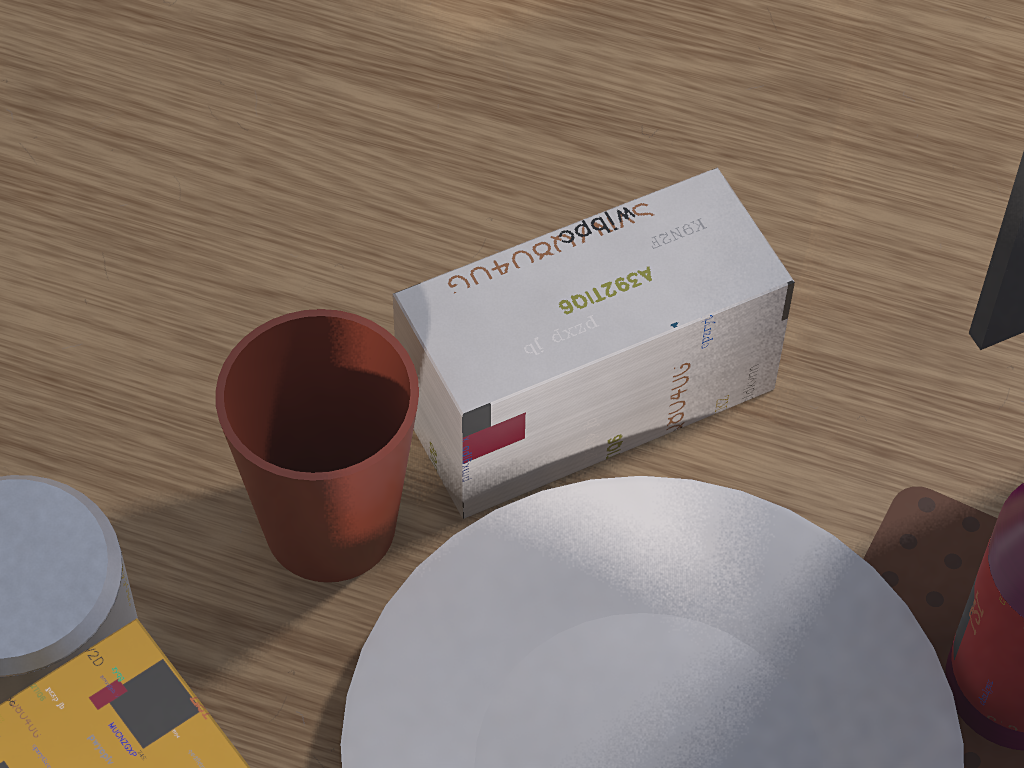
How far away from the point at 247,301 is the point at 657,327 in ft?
0.607

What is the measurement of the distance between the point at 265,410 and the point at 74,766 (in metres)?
0.243

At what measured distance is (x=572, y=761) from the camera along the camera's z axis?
87.4 cm

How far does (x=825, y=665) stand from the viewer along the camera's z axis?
890mm

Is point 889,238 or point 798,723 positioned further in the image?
point 889,238

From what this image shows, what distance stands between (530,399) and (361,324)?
0.067m

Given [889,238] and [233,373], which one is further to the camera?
[889,238]

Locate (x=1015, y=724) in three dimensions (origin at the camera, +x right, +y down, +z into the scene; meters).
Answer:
(0.178, 0.120, 0.867)

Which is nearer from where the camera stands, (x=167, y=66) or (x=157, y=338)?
(x=157, y=338)

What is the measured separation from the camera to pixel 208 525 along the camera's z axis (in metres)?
0.929

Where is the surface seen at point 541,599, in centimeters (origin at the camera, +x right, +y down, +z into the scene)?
(1.1, 7.9, 90.4)

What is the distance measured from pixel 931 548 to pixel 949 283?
0.408ft

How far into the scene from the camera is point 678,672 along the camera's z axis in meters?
0.894

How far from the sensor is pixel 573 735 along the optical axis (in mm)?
879

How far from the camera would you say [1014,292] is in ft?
2.728

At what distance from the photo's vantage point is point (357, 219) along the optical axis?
1.008m

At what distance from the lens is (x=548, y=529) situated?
35.73 inches

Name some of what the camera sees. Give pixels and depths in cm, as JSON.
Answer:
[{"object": "cup", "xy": [316, 423], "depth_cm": 91.6}]
